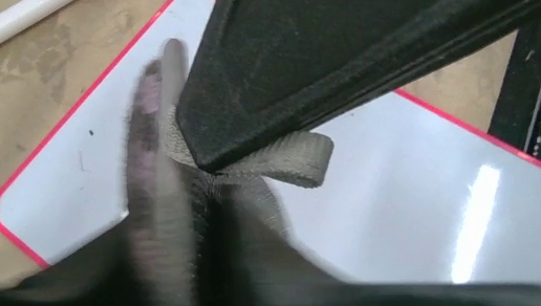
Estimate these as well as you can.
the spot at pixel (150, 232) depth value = 0.093 m.
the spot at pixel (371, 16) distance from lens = 0.075 m.
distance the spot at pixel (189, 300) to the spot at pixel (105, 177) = 0.315 m.
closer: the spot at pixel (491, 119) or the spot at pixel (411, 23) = The spot at pixel (411, 23).
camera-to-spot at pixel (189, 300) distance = 0.093 m.
